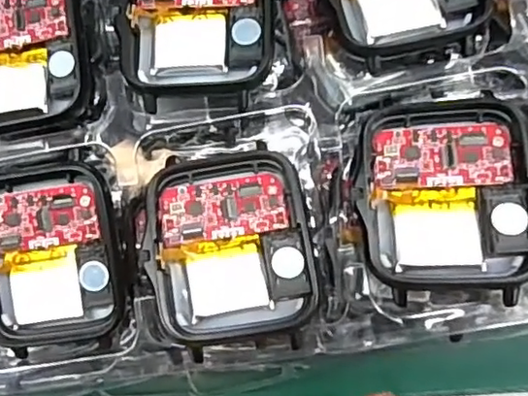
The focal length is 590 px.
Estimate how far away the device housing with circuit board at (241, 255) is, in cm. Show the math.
Endpoints: (208, 157), (245, 341)
Actual size ≈ 4.4 cm
Size in pixels = √((245 − 208)² + (341 − 157)²) = 188 px
Depth = focal length × actual size ÷ size in pixels = 590 × 4.4 ÷ 188 = 13.8 cm
